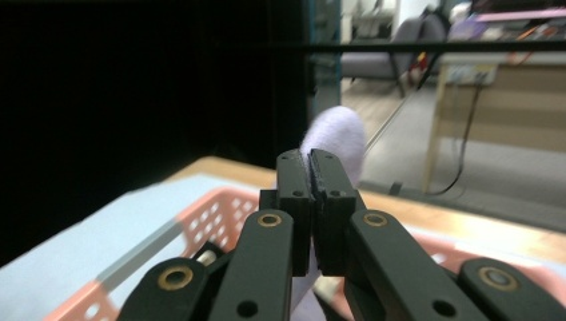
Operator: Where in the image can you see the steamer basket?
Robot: Not in the image
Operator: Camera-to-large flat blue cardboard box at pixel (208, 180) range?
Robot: Not in the image
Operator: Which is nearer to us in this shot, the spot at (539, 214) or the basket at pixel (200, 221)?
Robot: The basket at pixel (200, 221)
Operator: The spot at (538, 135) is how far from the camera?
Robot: Approximately 1.1 meters
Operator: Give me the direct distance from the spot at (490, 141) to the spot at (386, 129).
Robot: Approximately 1.0 meters
